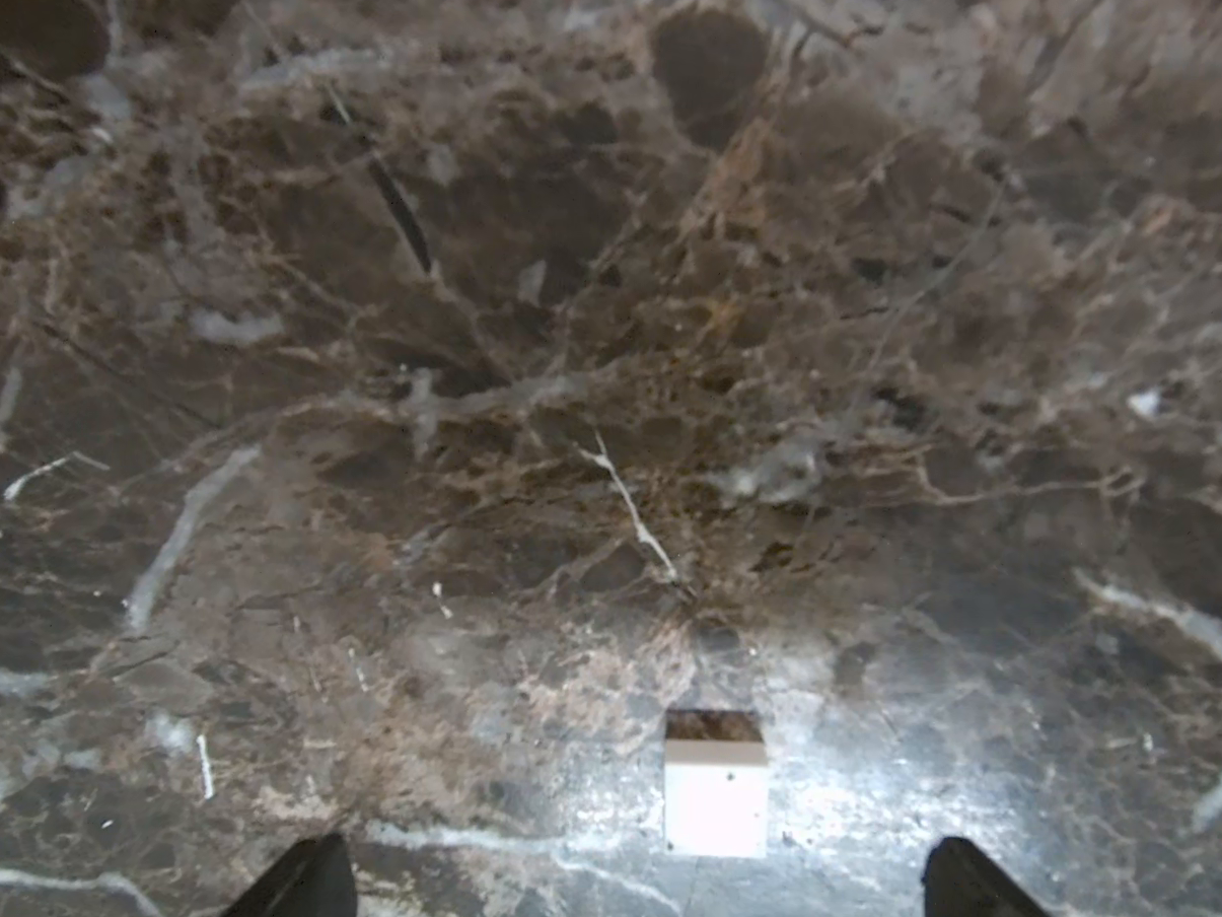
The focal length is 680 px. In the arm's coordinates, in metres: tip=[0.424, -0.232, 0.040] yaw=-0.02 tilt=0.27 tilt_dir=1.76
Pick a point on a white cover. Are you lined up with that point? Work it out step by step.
White cover: pixel (715, 793)
Where the gripper would land: (640, 759)
Offset right in the picture ≈ 0.013 m
Offset up in the picture ≈ -0.001 m
Picture right, in the arm's axes = (cos(yaw), sin(yaw)) = (cos(-0.02), sin(-0.02)) = (1.000, -0.020)
Picture up, in the arm's axes = (-sin(yaw), cos(yaw)) = (0.020, 1.000)
Move = offset right · picture right + offset up · picture up = 0.013 · (1.000, -0.020) + (-0.001) · (0.020, 1.000) = (0.013, -0.001) m
New position = tip + move = (0.424, -0.232) + (0.013, -0.001) = (0.437, -0.233) m
Distance to move = √(0.013² + (-0.001)²) = 0.013 m
Lined up (within 0.02 m)? 0.013 < 0.02, so yes
